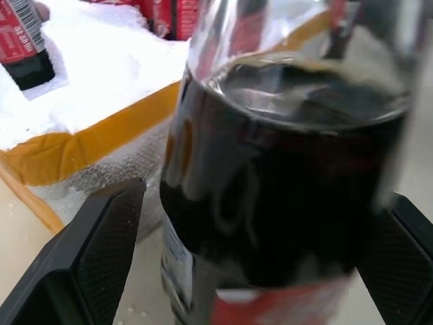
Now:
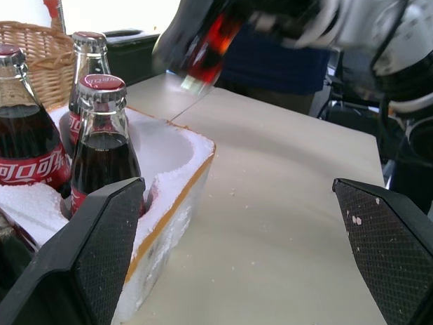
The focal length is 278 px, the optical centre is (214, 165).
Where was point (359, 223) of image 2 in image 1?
on the gripper
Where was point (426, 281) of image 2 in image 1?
on the gripper
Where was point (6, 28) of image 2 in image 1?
out of view
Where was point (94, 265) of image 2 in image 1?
on the gripper
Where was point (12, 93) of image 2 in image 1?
out of view
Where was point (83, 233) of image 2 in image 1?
on the gripper
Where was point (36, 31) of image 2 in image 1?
out of view
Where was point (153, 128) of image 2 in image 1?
out of view
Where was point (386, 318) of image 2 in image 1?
on the gripper
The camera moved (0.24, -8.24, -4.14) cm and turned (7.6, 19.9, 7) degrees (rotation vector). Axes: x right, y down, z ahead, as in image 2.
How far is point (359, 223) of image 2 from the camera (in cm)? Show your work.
Same point in image 1: it moves with the camera, so can't triangulate
Depth ≈ 8.6 cm
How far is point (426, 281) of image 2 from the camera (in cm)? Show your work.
Same point in image 1: it moves with the camera, so can't triangulate
Depth ≈ 6.0 cm
